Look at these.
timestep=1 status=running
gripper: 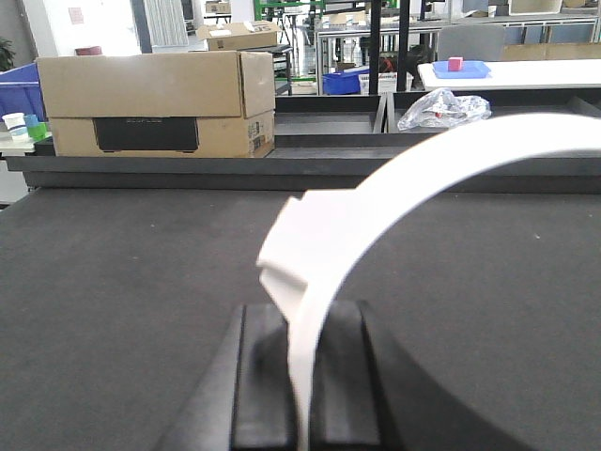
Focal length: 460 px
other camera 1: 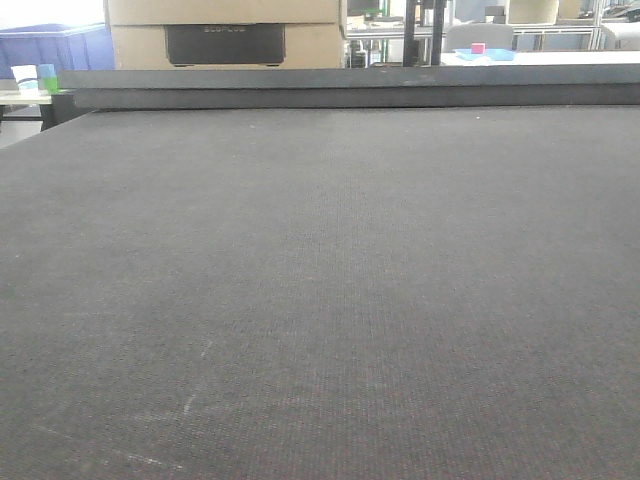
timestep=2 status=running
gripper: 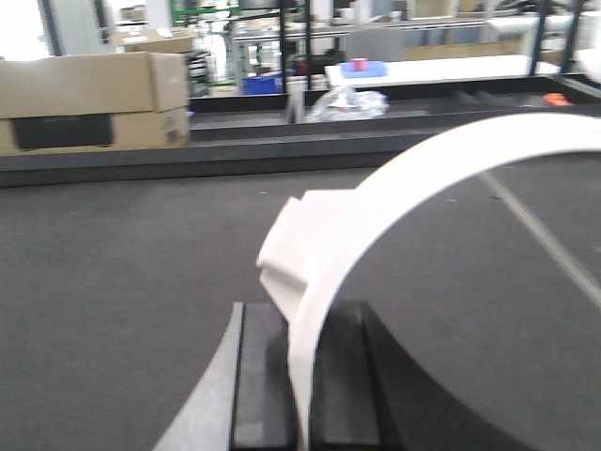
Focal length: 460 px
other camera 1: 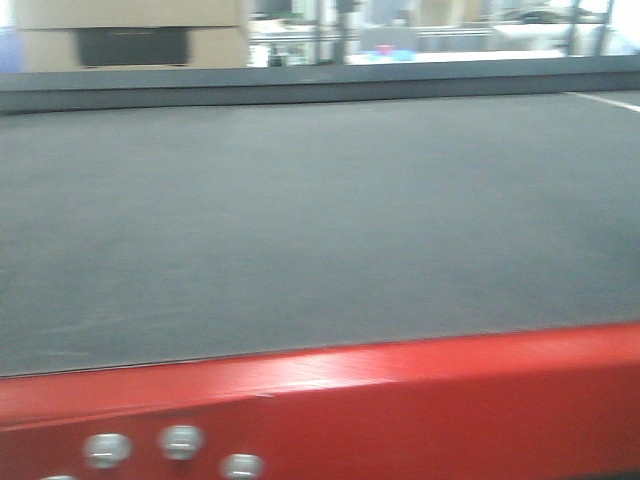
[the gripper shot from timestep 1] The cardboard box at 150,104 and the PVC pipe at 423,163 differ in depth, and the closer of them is the PVC pipe.
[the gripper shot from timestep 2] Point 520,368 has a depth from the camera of 53.8 centimeters.
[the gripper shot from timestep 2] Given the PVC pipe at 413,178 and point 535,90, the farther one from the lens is point 535,90.
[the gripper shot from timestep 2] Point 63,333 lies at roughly 64.0 centimeters from the camera.
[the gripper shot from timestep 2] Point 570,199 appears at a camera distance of 91.3 centimeters.
